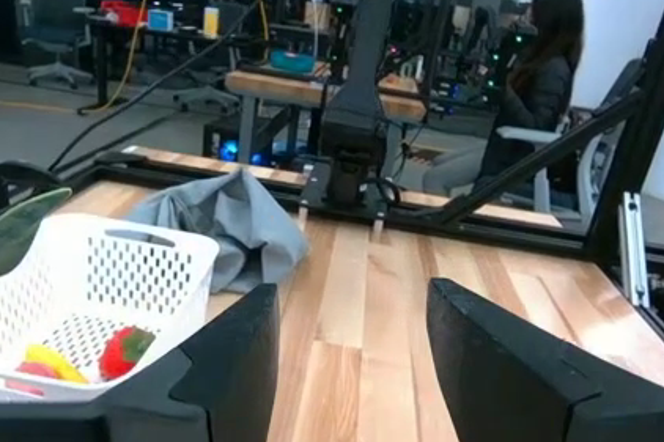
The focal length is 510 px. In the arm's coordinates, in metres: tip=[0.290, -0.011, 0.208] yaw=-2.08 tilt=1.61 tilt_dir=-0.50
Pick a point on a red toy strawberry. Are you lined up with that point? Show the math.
Red toy strawberry: pixel (129, 343)
Where the gripper would land if lowered vertically: below the image
Gap right in the image ≈ -0.111 m
Gap up in the image ≈ 0.217 m
Image right, in the arm's axes = (cos(yaw), sin(yaw)) = (cos(-2.08), sin(-2.08)) = (-0.487, -0.873)
Image up, in the arm's axes = (-sin(yaw), cos(yaw)) = (0.873, -0.487)
Move = gap right · image right + gap up · image up = -0.111 · (-0.487, -0.873) + 0.217 · (0.873, -0.487) = (0.243, -0.009) m
New position = tip + move = (0.290, -0.011) + (0.243, -0.009) = (0.533, -0.020) m
Distance to move = √(0.243² + (-0.009)²) = 0.243 m
Lined up (within 0.02 m)? 0.243 ≥ 0.02, so no
